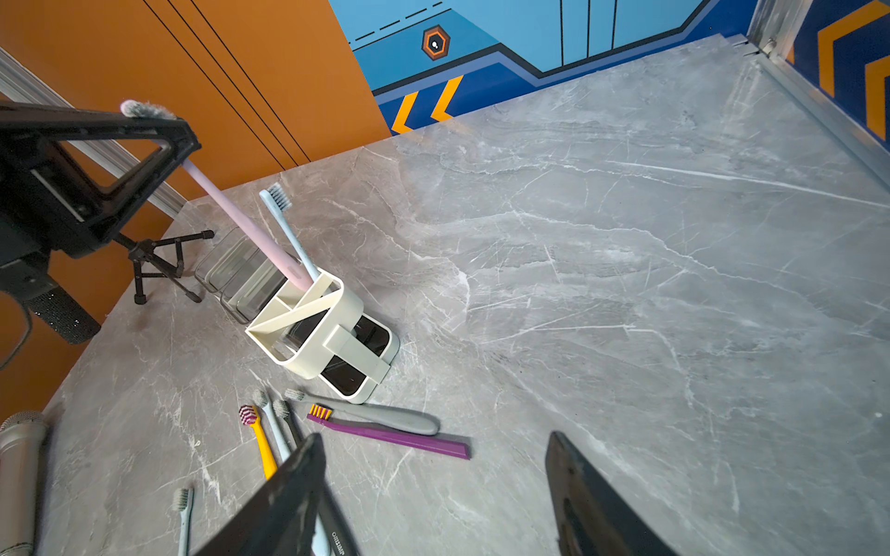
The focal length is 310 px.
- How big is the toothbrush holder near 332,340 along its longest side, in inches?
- Probably 5.1 in.
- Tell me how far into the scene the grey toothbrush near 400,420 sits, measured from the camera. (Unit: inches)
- Estimated at 11.9 in.
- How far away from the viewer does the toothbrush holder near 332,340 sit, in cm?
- 26.3 cm.
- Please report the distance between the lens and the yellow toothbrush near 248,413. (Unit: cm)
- About 35.2 cm.
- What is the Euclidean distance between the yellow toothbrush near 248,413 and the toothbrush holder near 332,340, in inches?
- My estimate is 7.1 in.
